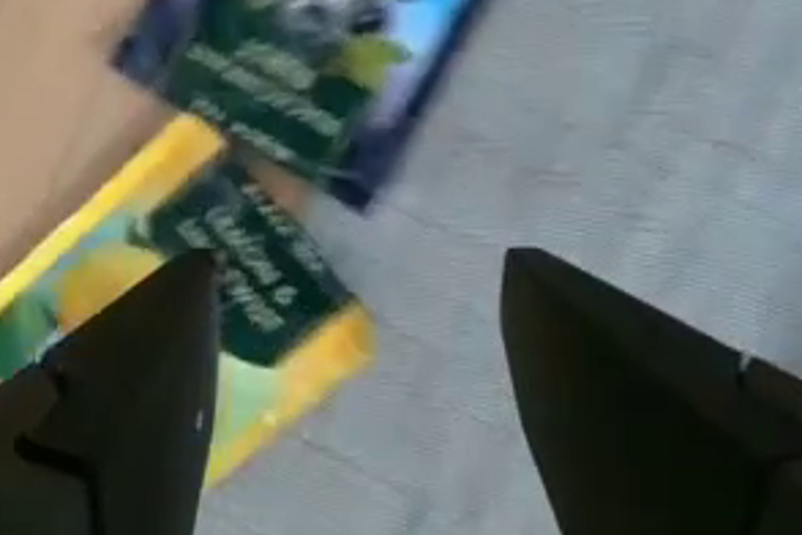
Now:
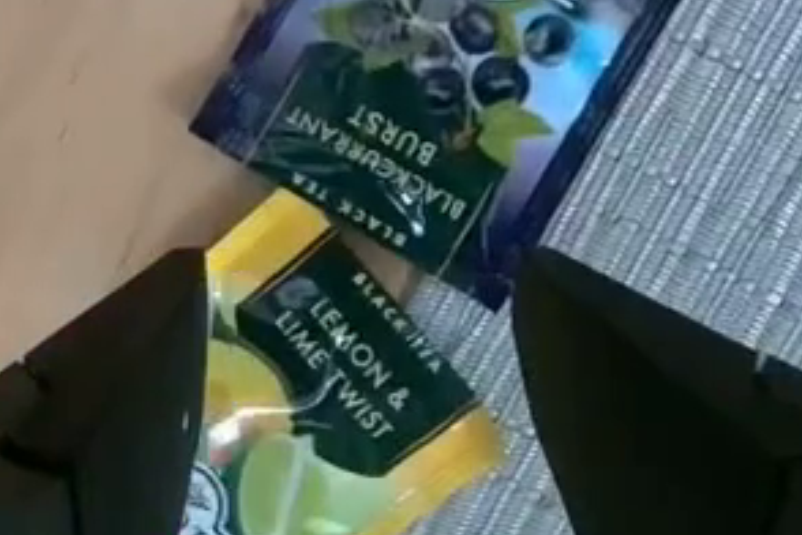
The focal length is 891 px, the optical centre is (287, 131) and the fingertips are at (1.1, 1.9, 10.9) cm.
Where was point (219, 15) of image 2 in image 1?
out of view
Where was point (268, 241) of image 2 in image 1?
[173, 157]
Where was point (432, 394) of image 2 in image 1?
[316, 293]
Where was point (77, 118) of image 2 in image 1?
[18, 59]
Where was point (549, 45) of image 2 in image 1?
out of view
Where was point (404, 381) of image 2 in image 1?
[292, 281]
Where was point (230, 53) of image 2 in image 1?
[142, 0]
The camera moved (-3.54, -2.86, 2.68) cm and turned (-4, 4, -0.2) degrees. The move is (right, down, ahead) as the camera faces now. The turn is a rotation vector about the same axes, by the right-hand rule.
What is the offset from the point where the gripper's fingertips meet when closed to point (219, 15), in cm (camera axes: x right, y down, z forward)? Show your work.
Same point in image 1: out of view, so can't triangulate
Estimated depth ≈ 16.8 cm
Right of the camera = (x − centre x) × depth / focal length = (219 − 287) × 16.8 / 891 = -1.3 cm
Down from the camera = (y − centre y) × depth / focal length = (15 − 131) × 16.8 / 891 = -2.2 cm
From the fingertips = (right, down, depth) − fingertips = (-1.3, -2.2, 16.8) − (1.1, 1.9, 10.9) = (-2.4, -4.1, 5.9) cm
Between the fingers? no
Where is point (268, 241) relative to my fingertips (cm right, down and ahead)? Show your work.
Same point in image 1: (173, 157)
Lens distortion: small
Corrected for the turn = (173, 157) rotated by (4, -4, 0.2) degrees = (109, 94)
Shift in x = 109 − 268 = -159 px
Pixels from centre = 109 − 287 = -178 px
Depth = (focal length × move right − pixels from centre × move ahead) / shift = (891 × (-3.54) − (-178) × 2.68) / (-159) = (-3154.14 − (-477.04)) / (-159) = -2677.1 / (-159) = 16.8 cm
Right of the camera = (x − centre x) × depth / focal length = (268 − 287) × 16.8 / 891 = -0.4 cm
Down from the camera = (y − centre y) × depth / focal length = (241 − 131) × 16.8 / 891 = 2.1 cm
From the fingertips = (right, down, depth) − fingertips = (-0.4, 2.1, 16.8) − (1.1, 1.9, 10.9) = (-1.5, 0.2, 5.9) cm
Between the fingers? no
